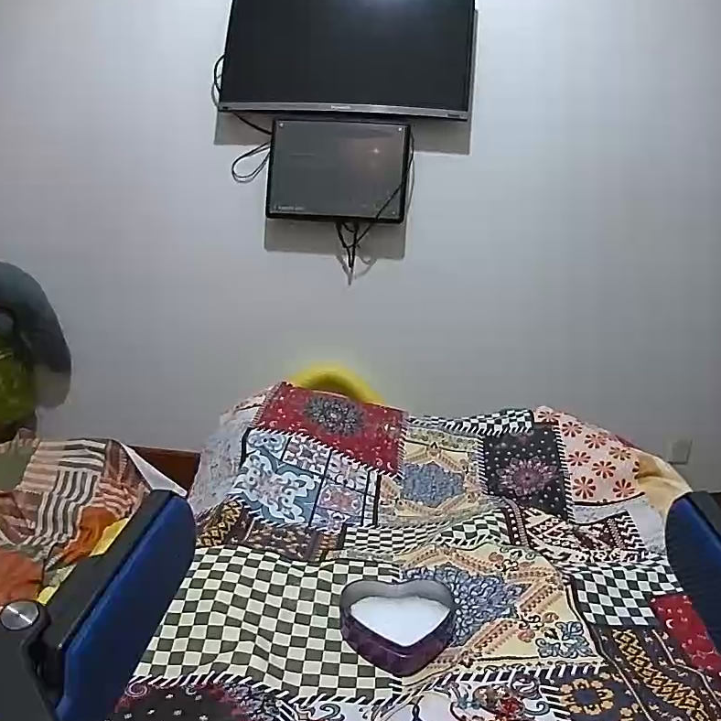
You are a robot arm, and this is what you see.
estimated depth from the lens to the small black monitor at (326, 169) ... 60 inches
